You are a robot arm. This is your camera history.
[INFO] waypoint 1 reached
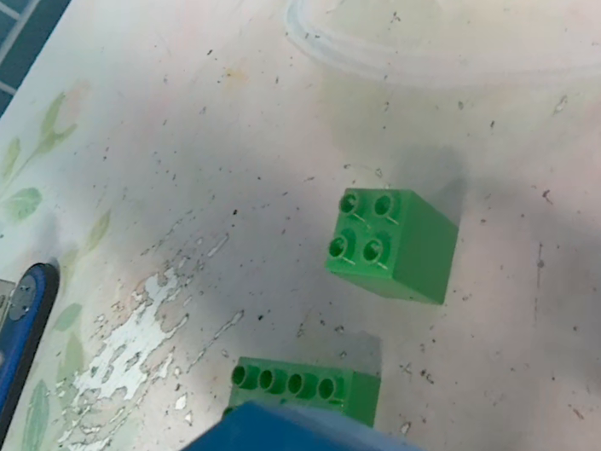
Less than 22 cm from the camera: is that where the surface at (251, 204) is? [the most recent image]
No
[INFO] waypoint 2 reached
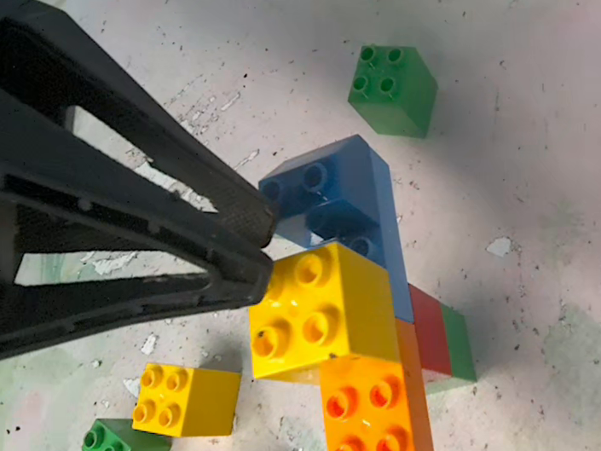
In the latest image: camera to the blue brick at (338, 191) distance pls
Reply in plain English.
Maybe 19.8 cm.
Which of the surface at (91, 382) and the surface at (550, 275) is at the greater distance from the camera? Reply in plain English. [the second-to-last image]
The more distant is the surface at (91, 382).
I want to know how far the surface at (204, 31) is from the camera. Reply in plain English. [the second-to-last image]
The surface at (204, 31) sits about 43.1 cm away.
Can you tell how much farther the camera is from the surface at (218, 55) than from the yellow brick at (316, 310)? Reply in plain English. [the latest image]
Roughly 26.1 cm.
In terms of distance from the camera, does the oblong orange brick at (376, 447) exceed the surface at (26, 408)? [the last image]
No
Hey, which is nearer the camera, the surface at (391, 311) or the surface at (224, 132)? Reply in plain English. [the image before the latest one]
It looks like the surface at (391, 311) is nearer.
